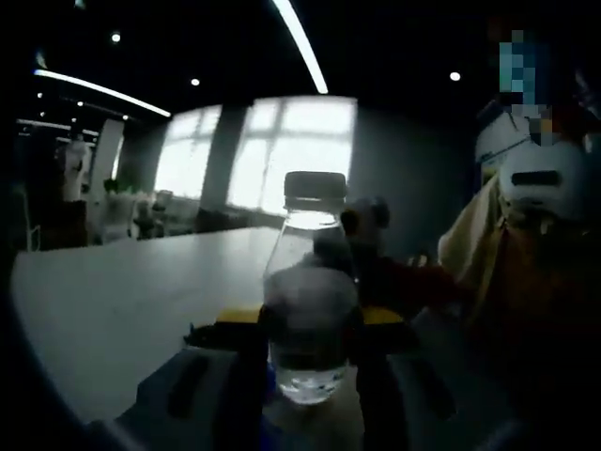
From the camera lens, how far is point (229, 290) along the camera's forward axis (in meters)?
0.61

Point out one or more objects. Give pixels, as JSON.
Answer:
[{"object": "pale bench", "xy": [113, 300]}]

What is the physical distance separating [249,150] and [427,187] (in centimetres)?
243.8

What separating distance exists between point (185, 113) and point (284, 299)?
4.50m

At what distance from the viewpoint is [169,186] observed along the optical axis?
3.11 metres

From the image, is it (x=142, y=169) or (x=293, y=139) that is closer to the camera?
(x=293, y=139)

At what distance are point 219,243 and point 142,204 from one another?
7.331 ft

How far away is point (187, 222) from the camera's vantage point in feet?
7.42

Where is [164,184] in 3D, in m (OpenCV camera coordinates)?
(-2.839, -0.707, 3.149)

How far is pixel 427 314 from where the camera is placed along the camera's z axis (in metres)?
0.31

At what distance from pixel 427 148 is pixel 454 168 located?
0.43 m

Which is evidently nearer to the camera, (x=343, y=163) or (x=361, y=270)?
(x=361, y=270)

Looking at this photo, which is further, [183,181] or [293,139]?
[183,181]

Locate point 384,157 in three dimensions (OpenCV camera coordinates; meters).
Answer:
(0.911, -0.754, 2.183)

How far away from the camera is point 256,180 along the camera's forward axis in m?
2.64

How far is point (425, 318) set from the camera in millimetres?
305

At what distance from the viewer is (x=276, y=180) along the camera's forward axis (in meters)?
2.57

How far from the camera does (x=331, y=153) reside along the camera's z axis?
2.37 meters
